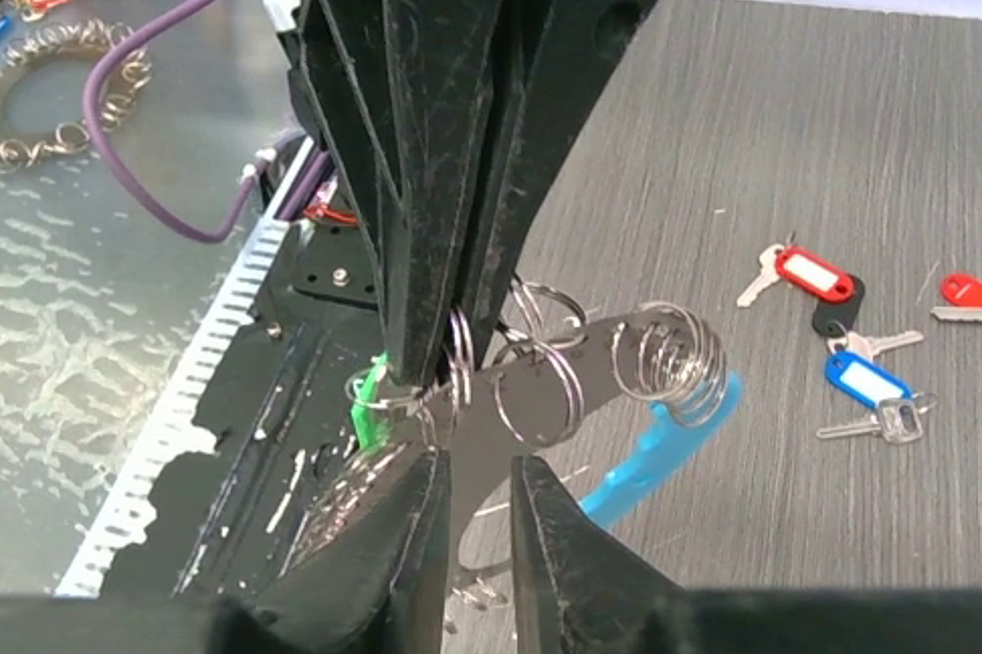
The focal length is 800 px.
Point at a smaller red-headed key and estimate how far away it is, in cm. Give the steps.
Location: (799, 267)
Edges: (778, 255), (851, 295)
Apparent size = sqrt((851 - 778)^2 + (295 - 255)^2) = 83 px
Real size ≈ 4.8 cm
Depth = focal length * real size / apparent size = 800 * 4.8 / 83 = 46.3 cm
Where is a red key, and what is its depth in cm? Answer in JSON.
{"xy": [966, 291], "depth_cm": 45.5}
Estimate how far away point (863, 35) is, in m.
0.579
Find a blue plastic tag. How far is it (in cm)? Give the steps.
Location: (849, 372)
Edges: (827, 359), (893, 399)
Apparent size = sqrt((893 - 827)^2 + (399 - 359)^2) = 77 px
Real size ≈ 4.0 cm
Depth = focal length * real size / apparent size = 800 * 4.0 / 77 = 41.6 cm
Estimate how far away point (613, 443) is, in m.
0.433
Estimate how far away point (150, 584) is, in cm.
41.8
